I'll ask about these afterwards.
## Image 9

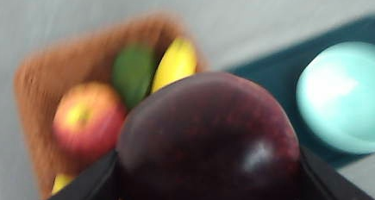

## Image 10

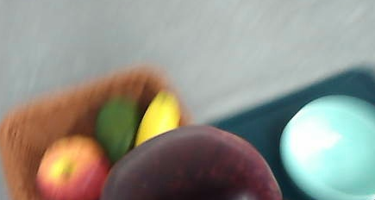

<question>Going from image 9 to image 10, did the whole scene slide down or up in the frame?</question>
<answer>down</answer>
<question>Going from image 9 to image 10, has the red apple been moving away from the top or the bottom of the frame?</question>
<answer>the top</answer>
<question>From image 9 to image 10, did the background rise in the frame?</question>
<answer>no</answer>
